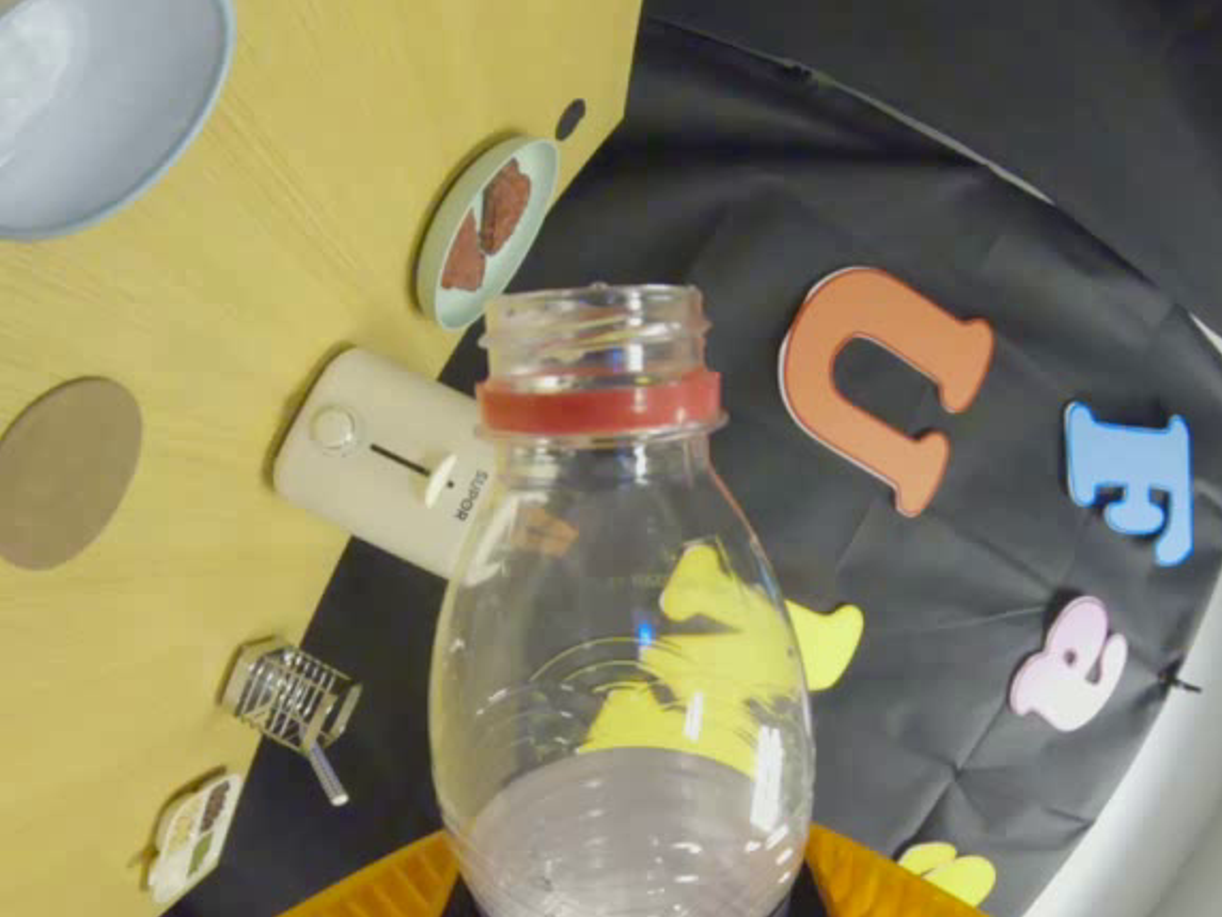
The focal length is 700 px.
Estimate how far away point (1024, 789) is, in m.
1.028
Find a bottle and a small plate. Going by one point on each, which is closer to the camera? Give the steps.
Bottle: at (618, 667), depth ~ 8.7 cm
Small plate: at (456, 298), depth ~ 61.0 cm
Depths: 8.7 < 61.0
Answer: bottle
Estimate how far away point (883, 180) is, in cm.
86.2
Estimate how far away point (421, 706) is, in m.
0.800
